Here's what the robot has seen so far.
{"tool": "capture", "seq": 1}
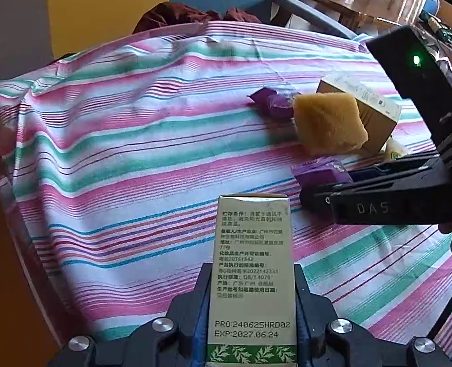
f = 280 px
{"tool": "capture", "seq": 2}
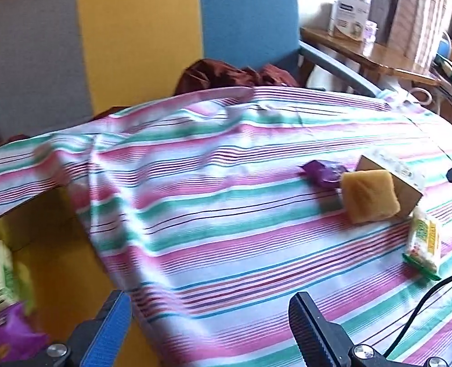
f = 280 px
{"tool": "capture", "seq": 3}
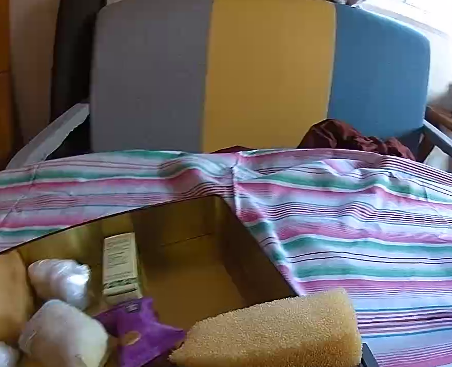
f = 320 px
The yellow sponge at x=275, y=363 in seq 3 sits 8.1 centimetres from the camera.
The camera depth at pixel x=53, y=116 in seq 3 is 103.2 centimetres.
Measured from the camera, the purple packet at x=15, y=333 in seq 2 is 14.8 centimetres away.
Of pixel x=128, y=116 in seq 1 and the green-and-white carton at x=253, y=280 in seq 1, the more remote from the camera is pixel x=128, y=116 in seq 1.
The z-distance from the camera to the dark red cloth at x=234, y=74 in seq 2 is 63.6 centimetres.
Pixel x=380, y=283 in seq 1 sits 18.1 centimetres from the camera.
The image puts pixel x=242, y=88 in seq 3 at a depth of 93.7 centimetres.
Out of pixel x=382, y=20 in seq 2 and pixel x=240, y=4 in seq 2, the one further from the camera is pixel x=382, y=20 in seq 2.
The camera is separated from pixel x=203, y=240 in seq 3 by 33.1 centimetres.
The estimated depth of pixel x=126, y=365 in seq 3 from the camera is 18.6 centimetres.
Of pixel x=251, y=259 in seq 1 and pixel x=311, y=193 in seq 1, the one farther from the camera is pixel x=311, y=193 in seq 1.
